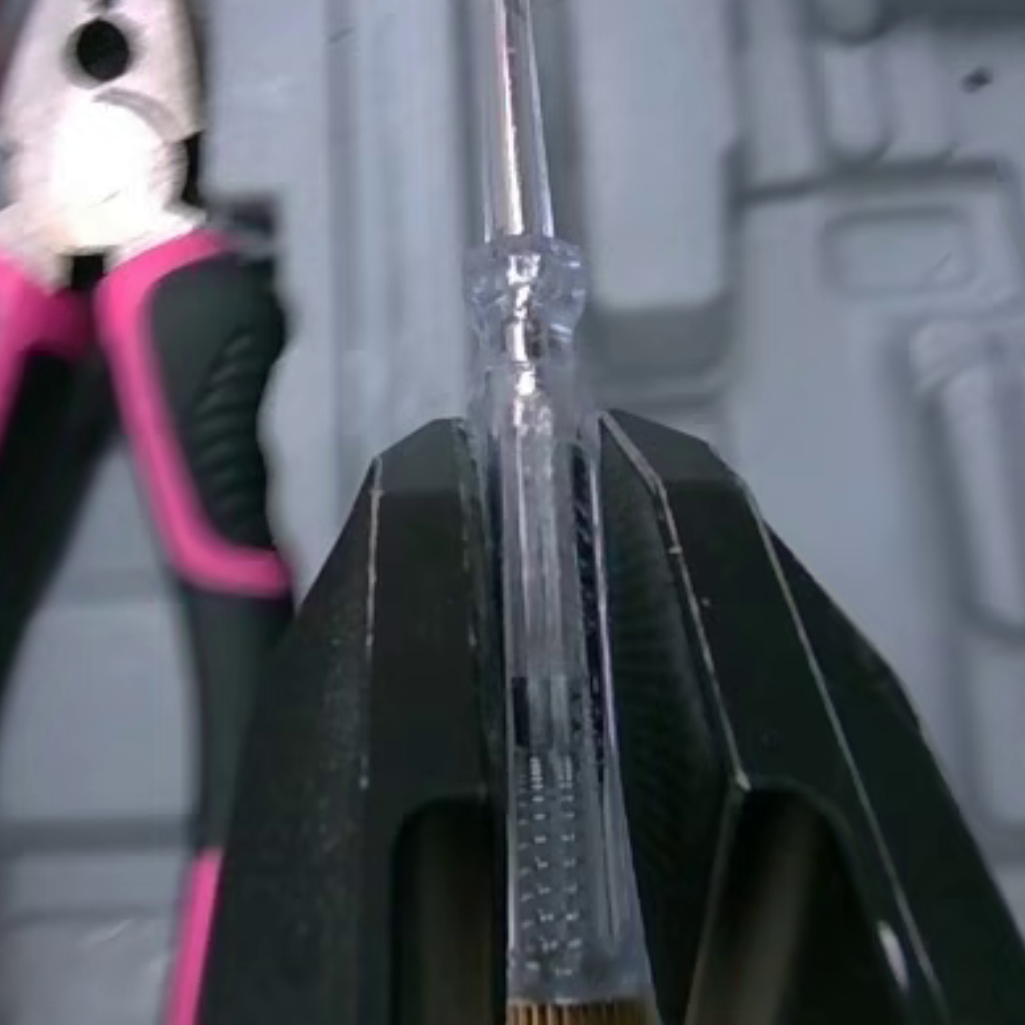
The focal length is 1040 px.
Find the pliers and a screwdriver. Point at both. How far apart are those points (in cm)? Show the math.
Pliers: at (101, 130), depth ~ 13.2 cm
Screwdriver: at (517, 285), depth ~ 11.1 cm
Offset in the image plane ~ 5.8 cm
Depth offset = 13.2 - 11.1 = 2.1 cm
Straight-line distance = sqrt(offset in the image plane**2 + depth offset**2) = sqrt(5.8**2 + 2.1**2) = 6.2 cm
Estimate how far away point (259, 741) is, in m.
0.061
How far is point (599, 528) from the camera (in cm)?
9.9
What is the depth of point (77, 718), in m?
0.125
